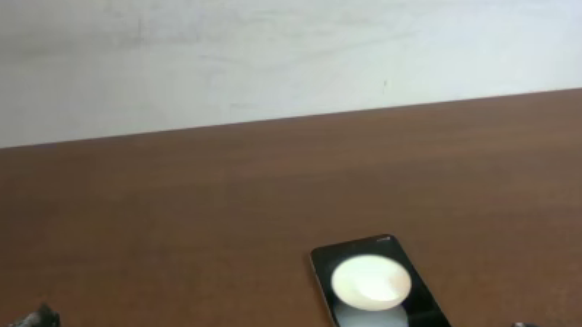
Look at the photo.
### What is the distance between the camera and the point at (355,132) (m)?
Maybe 0.569m.

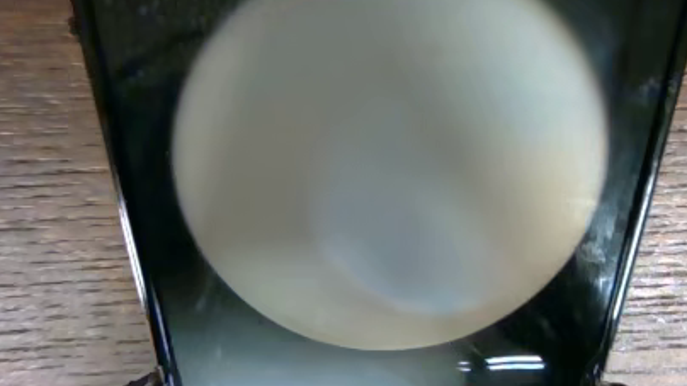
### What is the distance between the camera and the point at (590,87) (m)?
Maybe 0.074m.

